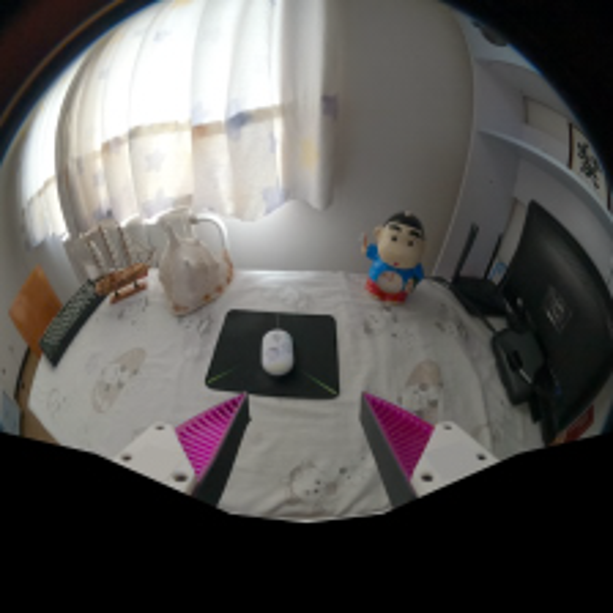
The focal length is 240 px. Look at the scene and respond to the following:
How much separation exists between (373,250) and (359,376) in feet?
0.994

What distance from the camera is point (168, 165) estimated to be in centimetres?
59.7

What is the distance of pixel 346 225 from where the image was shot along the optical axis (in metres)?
0.832

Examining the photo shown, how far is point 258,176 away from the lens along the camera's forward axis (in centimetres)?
57.4

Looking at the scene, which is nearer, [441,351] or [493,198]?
[441,351]

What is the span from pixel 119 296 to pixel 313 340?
0.564m

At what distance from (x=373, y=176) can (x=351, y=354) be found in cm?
59.1

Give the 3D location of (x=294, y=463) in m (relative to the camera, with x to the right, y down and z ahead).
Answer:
(-0.020, 0.250, 0.318)

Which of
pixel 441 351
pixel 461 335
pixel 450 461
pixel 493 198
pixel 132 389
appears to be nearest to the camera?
pixel 450 461

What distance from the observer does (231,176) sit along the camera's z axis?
593mm

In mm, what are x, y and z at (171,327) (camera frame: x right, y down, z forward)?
(-316, 50, 493)

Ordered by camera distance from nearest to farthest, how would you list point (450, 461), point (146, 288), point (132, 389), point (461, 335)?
point (450, 461)
point (132, 389)
point (461, 335)
point (146, 288)

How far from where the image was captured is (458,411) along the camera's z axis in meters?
0.378

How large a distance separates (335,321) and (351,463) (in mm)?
313

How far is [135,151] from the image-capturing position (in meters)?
0.483

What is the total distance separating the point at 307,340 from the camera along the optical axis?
50.0 cm

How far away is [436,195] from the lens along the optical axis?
706mm

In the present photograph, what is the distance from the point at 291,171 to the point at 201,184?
0.286 metres

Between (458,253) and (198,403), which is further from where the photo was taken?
(458,253)

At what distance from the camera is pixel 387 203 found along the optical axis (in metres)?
0.760

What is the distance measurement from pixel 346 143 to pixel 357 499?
2.938 feet

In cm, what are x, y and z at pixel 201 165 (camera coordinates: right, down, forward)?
(-31.1, -41.2, 56.6)

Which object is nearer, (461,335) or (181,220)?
(461,335)
